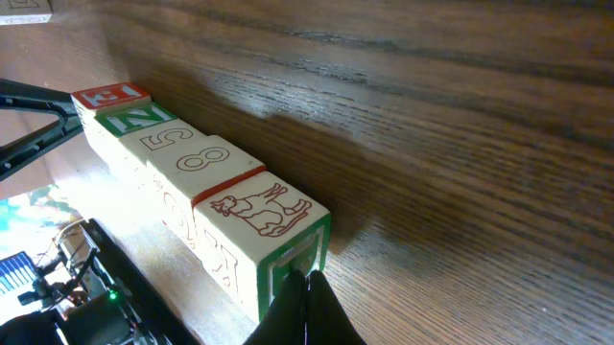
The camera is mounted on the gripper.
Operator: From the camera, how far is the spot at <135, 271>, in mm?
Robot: 429 mm
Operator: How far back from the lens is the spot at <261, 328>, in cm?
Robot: 6.0 cm
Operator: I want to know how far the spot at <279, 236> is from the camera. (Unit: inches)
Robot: 3.3 in
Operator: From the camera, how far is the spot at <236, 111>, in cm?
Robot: 11.5 cm
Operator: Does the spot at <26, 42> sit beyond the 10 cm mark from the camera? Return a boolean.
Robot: True
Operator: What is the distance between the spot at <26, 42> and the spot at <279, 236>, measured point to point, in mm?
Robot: 424 mm
